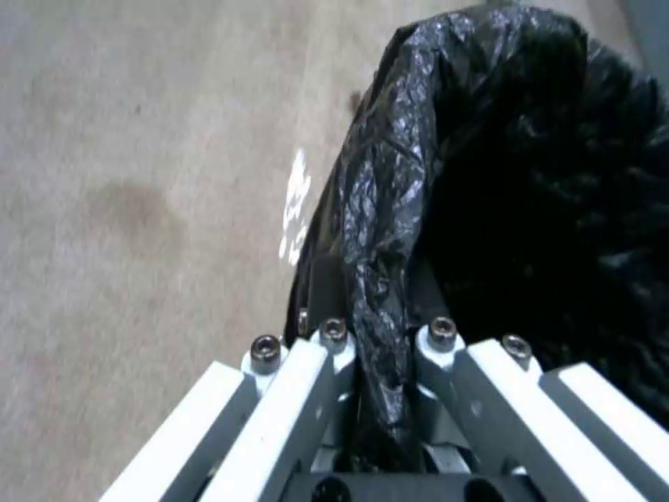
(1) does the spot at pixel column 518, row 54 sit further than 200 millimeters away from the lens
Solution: No
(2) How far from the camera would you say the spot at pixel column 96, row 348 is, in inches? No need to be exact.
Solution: It's 13 inches away.
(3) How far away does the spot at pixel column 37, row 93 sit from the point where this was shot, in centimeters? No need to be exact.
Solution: Roughly 40 centimeters.
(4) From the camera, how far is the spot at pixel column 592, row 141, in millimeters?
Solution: Approximately 176 millimeters.
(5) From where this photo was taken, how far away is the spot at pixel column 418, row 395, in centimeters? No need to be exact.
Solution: Somewhere near 9 centimeters.
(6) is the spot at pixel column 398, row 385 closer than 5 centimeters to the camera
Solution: No
